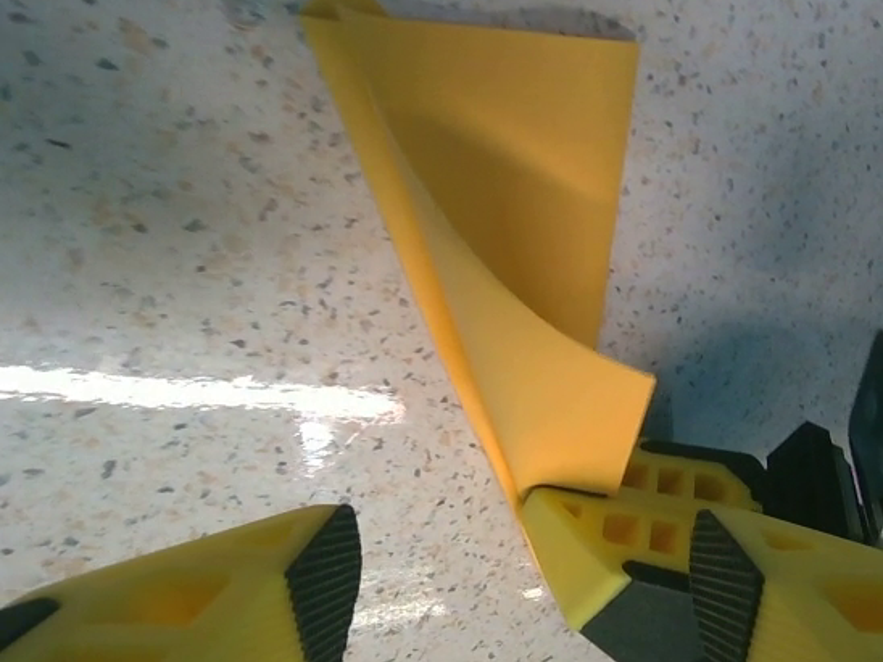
Does the orange-yellow paper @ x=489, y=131 lie closer than 1.8 inches to the tips of the claw? -> no
